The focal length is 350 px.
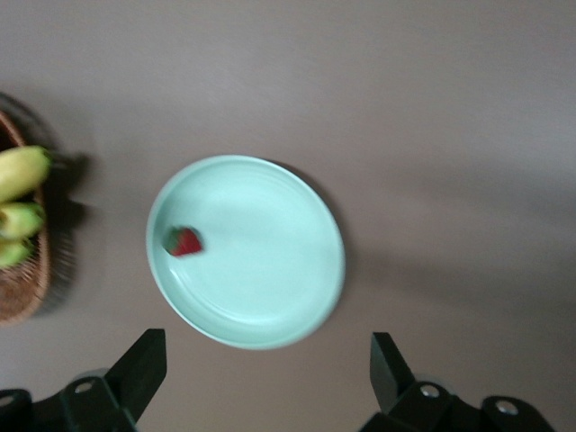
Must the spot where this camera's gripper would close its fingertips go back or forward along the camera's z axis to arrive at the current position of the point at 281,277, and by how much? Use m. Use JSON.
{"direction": "forward", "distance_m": 0.195}

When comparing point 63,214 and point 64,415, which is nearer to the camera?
point 64,415

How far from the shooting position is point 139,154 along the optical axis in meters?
0.36

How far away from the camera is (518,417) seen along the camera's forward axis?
91 mm

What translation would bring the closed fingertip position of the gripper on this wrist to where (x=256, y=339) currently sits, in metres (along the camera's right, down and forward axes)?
(-0.025, 0.064, 0.203)

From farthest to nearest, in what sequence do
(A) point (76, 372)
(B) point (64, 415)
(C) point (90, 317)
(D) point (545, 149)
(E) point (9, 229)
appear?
1. (A) point (76, 372)
2. (C) point (90, 317)
3. (E) point (9, 229)
4. (D) point (545, 149)
5. (B) point (64, 415)

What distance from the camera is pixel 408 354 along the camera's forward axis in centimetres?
36.0

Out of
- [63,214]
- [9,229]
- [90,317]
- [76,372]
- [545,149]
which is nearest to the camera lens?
[545,149]

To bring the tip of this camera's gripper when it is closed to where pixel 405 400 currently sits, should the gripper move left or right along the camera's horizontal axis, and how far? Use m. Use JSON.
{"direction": "right", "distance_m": 0.043}

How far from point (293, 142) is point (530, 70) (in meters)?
0.20

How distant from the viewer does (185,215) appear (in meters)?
0.36

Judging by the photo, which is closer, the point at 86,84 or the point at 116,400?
the point at 116,400

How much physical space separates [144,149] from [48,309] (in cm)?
25.9

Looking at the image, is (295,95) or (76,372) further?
(76,372)

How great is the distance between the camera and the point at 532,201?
11.81 inches

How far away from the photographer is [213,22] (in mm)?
314

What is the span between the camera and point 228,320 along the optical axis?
377mm

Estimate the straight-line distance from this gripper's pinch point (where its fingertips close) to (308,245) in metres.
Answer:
0.18

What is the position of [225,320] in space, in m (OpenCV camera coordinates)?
(-0.071, 0.109, 0.377)

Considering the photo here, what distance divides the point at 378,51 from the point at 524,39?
111mm

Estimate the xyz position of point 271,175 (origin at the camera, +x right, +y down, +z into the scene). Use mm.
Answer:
(-18, -41, 326)

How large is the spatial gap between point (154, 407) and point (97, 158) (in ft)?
1.05

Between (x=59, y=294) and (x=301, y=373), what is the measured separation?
313 millimetres

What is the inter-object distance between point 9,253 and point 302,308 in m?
0.32

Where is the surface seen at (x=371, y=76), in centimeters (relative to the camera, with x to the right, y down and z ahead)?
(6.9, -12.4, 30.0)

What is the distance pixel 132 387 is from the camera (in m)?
0.12

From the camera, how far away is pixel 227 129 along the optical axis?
0.34m
